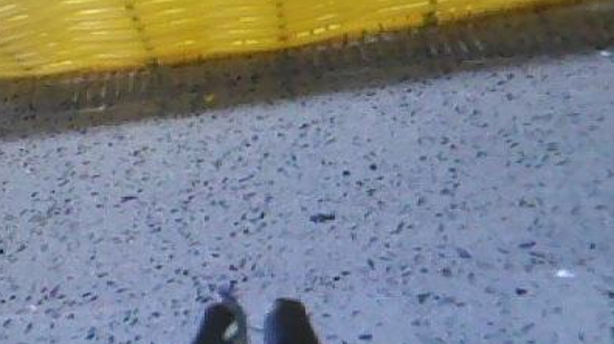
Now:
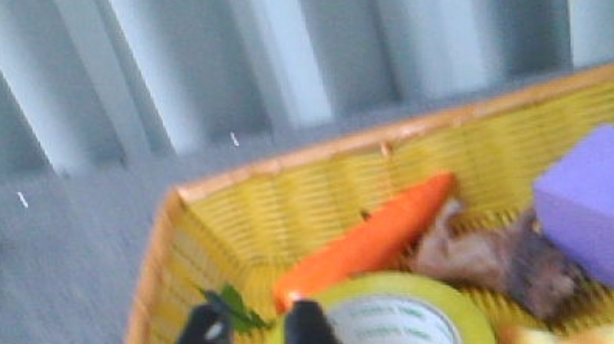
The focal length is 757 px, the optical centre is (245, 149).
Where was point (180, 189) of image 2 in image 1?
out of view
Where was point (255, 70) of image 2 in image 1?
out of view
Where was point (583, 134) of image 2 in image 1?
out of view
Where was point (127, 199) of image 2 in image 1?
out of view
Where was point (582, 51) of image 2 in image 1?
out of view
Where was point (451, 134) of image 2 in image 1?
out of view
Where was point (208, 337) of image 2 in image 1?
on the gripper
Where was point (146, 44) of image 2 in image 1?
out of view
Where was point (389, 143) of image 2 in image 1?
out of view
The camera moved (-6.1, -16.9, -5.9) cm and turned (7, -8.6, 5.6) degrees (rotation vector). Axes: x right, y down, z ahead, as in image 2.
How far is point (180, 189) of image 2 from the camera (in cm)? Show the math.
In image 1: out of view, so can't triangulate
Depth ~ 51.9 cm
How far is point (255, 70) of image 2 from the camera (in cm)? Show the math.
In image 1: out of view, so can't triangulate
Depth ~ 70.9 cm
